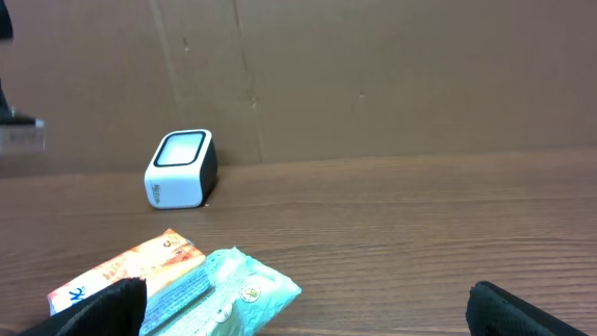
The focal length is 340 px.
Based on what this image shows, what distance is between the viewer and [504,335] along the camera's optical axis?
7.6 centimetres

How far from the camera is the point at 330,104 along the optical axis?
59.9 centimetres

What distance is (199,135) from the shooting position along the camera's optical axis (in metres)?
0.575

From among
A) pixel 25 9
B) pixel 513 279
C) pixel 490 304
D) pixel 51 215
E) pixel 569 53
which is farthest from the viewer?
pixel 25 9

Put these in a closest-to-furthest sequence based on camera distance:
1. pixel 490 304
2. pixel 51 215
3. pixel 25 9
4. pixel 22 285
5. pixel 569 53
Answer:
pixel 490 304, pixel 22 285, pixel 569 53, pixel 51 215, pixel 25 9

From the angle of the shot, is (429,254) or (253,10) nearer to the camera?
(429,254)

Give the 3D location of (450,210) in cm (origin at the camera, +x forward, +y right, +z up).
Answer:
(44.2, 20.3, -5.7)

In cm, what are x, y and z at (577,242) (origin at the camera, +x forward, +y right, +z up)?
(35.6, 30.6, -8.2)

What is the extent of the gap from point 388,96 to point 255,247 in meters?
0.342

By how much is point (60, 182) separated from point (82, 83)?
8.20 inches

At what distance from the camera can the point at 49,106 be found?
2.219ft

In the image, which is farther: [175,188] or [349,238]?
[175,188]

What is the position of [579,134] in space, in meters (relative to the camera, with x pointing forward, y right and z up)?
(0.560, 0.483, 0.057)

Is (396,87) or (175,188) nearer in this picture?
(175,188)

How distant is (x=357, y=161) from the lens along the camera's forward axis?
0.615 meters

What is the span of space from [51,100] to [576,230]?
0.881m

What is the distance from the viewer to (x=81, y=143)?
0.703 meters

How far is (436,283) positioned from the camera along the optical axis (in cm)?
33.0

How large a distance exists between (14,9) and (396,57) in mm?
667

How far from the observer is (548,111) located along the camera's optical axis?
0.552m

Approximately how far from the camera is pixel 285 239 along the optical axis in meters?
0.427

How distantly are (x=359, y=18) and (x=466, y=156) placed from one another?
0.982 feet

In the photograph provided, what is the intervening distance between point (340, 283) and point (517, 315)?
0.288m
